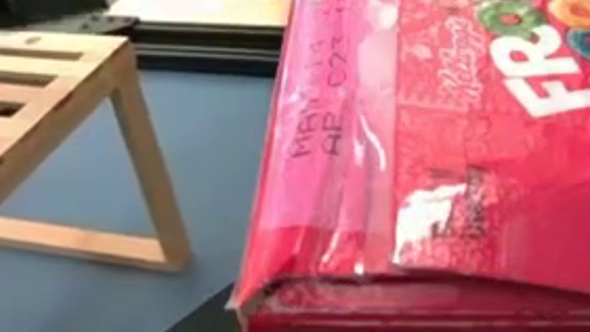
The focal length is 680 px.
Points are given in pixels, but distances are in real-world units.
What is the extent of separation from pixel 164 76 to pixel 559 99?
2.128 ft

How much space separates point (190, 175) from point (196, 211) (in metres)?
0.047

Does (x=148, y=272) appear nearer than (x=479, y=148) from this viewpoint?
No

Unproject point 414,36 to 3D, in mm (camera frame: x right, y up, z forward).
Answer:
(12, 13, 69)

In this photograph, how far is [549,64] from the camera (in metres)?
0.067

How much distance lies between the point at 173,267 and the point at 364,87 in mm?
420

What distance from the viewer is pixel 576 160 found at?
6.0 cm

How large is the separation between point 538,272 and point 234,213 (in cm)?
46.1

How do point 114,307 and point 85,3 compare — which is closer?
point 85,3

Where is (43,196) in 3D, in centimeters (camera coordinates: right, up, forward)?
(-19.8, -2.4, 55.8)

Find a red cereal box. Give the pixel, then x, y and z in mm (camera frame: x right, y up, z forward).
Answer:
[483, 139], at (17, 2, 61)

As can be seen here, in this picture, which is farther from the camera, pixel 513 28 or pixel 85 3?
pixel 85 3

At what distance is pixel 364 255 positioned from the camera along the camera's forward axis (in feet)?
0.181

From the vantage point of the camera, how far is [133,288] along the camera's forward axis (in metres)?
0.463

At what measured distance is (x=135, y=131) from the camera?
1.327 feet

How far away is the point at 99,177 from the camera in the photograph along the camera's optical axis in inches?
22.36

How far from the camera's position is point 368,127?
62 millimetres

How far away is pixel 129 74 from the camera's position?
0.386m
